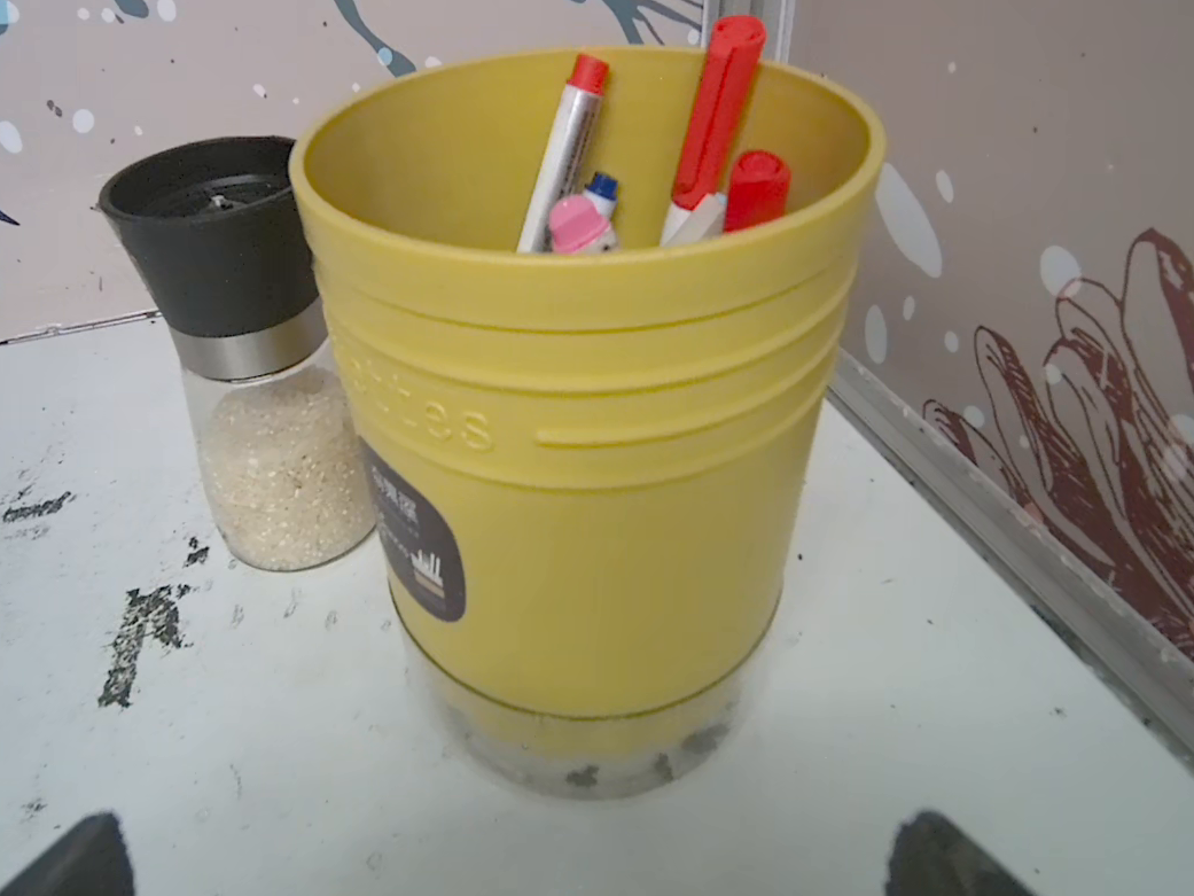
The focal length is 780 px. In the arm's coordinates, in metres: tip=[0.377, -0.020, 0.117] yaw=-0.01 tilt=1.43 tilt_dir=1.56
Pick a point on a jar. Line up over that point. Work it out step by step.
Jar: pixel (291, 413)
Where the gripper would land: below the image
Error right in the image ≈ -0.070 m
Error up in the image ≈ 0.155 m
Image right, in the arm's axes = (cos(yaw), sin(yaw)) = (cos(-0.01), sin(-0.01)) = (1.000, -0.010)
Image up, in the arm's axes = (-sin(yaw), cos(yaw)) = (0.010, 1.000)
Move = error right · image right + error up · image up = -0.070 · (1.000, -0.010) + 0.155 · (0.010, 1.000) = (-0.068, 0.156) m
Target = tip + move = (0.377, -0.020) + (-0.068, 0.156) = (0.309, 0.136) m
Length of the move = √((-0.068)² + 0.156²) = 0.170 m
Lined up before the move (within 0.02 m)? 0.170 ≥ 0.02, so no
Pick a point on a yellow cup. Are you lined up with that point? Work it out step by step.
Yellow cup: pixel (582, 404)
Where the gripper would land: below the image
Error right in the image ≈ 0.013 m
Error up in the image ≈ 0.054 m
Image right, in the arm's axes = (cos(yaw), sin(yaw)) = (cos(-0.01), sin(-0.01)) = (1.000, -0.010)
Image up, in the arm's axes = (-sin(yaw), cos(yaw)) = (0.010, 1.000)
Move = error right · image right + error up · image up = 0.013 · (1.000, -0.010) + 0.054 · (0.010, 1.000) = (0.014, 0.054) m
Target = tip + move = (0.377, -0.020) + (0.014, 0.054) = (0.391, 0.034) m
Length of the move = √(0.014² + 0.054²) = 0.056 m
Lined up (within 0.02 m)? 0.056 ≥ 0.02, so no
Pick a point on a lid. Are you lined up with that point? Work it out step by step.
Lid: pixel (237, 298)
Where the gripper would land: below the image
Error right in the image ≈ -0.075 m
Error up in the image ≈ 0.149 m
Image right, in the arm's axes = (cos(yaw), sin(yaw)) = (cos(-0.01), sin(-0.01)) = (1.000, -0.010)
Image up, in the arm's axes = (-sin(yaw), cos(yaw)) = (0.010, 1.000)
Move = error right · image right + error up · image up = -0.075 · (1.000, -0.010) + 0.149 · (0.010, 1.000) = (-0.074, 0.150) m
Target = tip + move = (0.377, -0.020) + (-0.074, 0.150) = (0.303, 0.130) m
Length of the move = √((-0.074)² + 0.150²) = 0.167 m
Lined up (within 0.02 m)? 0.167 ≥ 0.02, so no
